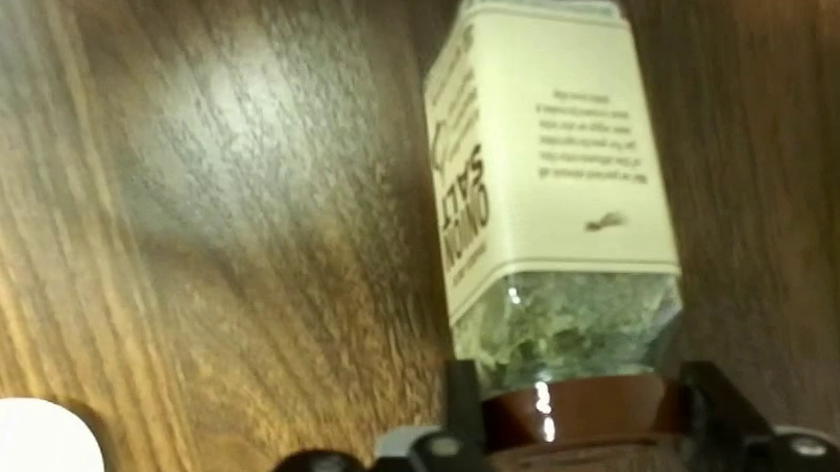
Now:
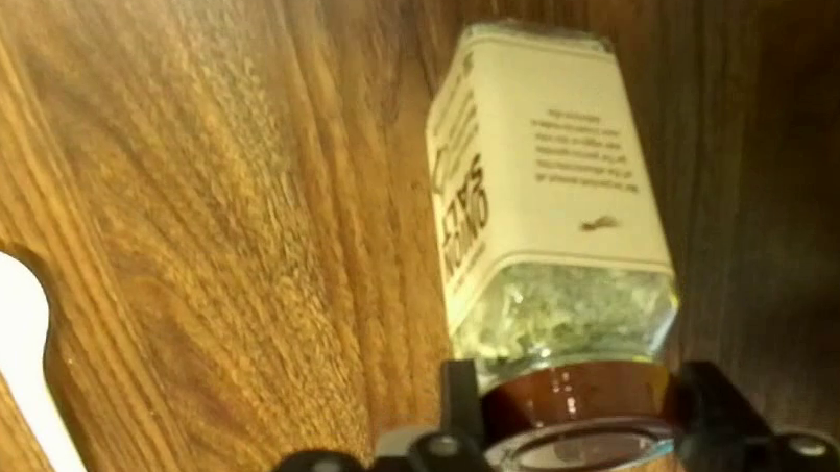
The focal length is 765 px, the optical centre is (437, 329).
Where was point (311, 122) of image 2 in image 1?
hidden
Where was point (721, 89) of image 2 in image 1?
out of view
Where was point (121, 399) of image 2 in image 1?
out of view
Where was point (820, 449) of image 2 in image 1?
on the gripper
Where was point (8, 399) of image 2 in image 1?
out of view
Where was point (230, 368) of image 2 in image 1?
out of view
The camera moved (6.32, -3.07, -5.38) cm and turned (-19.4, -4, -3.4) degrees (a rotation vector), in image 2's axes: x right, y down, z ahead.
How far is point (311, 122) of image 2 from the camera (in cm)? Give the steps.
In image 1: hidden, so can't triangulate
Estimated depth ≈ 25.6 cm
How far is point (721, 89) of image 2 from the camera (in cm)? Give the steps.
In image 1: out of view, so can't triangulate
Estimated depth ≈ 25.1 cm
